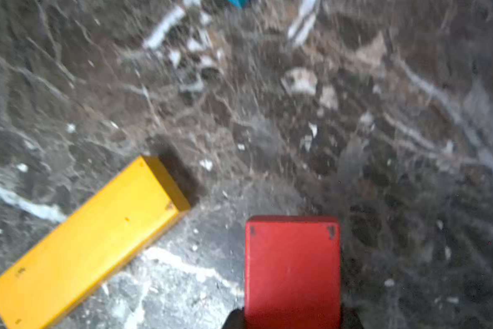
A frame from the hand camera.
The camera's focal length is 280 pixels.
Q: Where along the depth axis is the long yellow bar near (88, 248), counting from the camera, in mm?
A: roughly 122 millimeters
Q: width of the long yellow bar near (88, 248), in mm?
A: roughly 31 millimeters
